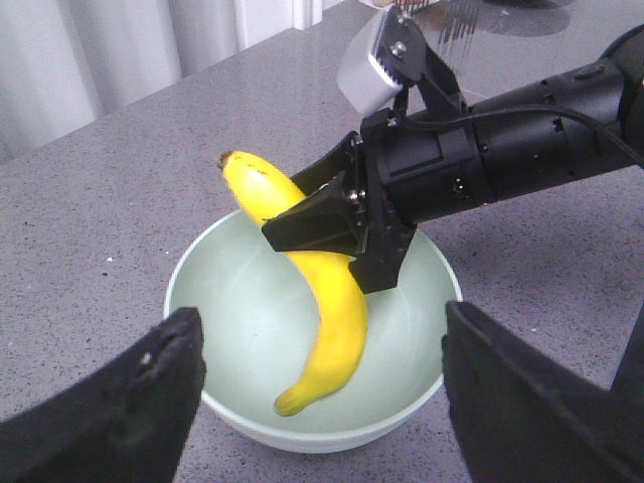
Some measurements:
farther from lens, the banana @ (338, 321) or the bowl @ (231, 313) ... The bowl.
additional distance the spot at pixel (7, 210) beyond the spot at pixel (146, 407) ... 41.0 cm.
camera-nearest of the spot at pixel (95, 40) and the spot at pixel (252, 345) ... The spot at pixel (252, 345).
direct distance the bowl @ (231, 313)–the banana @ (338, 321) ... 10.1 cm.
distance from camera to the spot at pixel (600, 265) ... 48.7 cm.
